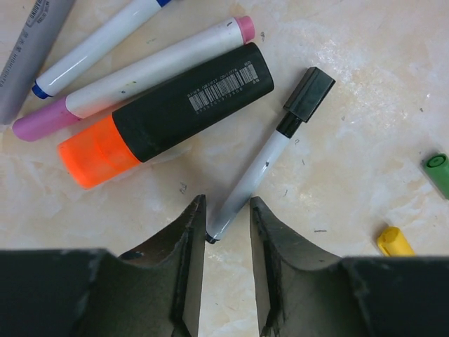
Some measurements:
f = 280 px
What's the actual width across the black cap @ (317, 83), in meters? ~0.012 meters.
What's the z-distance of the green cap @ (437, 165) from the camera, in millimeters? ~142 millimeters.
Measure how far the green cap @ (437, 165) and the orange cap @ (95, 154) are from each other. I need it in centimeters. ~17.2 centimeters.
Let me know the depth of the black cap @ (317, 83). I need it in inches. ~4.9 inches.
